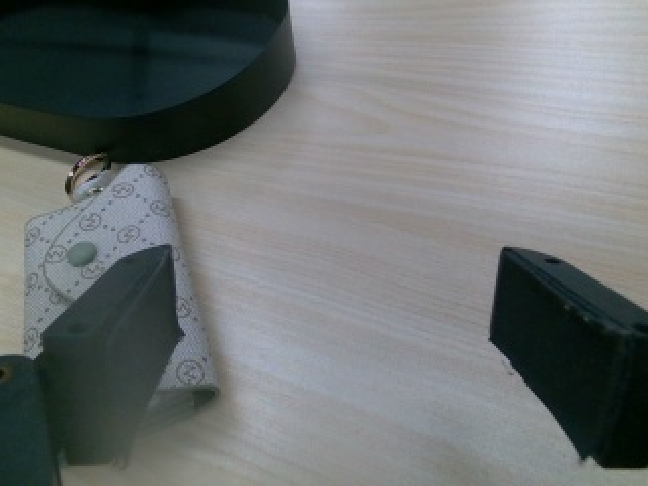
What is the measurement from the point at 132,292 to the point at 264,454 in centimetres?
8.7

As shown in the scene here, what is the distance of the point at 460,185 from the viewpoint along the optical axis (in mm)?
194

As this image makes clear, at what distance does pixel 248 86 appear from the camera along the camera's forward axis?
21.4cm

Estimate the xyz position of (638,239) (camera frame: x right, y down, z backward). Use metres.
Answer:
(0.117, -0.001, -0.171)

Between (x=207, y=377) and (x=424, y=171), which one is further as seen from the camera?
(x=424, y=171)

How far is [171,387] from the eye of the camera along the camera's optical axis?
12.5cm

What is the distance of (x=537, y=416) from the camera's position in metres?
0.139

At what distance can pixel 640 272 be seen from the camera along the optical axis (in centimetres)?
16.3

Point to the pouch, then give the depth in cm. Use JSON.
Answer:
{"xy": [110, 244], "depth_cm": 15.7}

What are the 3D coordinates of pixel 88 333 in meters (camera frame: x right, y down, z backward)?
(-0.035, 0.013, -0.062)

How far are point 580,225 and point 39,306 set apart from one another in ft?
0.671

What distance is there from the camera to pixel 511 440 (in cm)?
13.5

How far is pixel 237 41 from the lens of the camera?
272 millimetres

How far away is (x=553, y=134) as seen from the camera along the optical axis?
0.205 metres

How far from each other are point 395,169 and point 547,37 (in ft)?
0.418

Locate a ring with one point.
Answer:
[88, 175]

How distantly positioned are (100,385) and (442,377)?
0.372 ft

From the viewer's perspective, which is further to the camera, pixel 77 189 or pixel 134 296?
pixel 77 189

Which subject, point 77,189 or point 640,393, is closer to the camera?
point 640,393
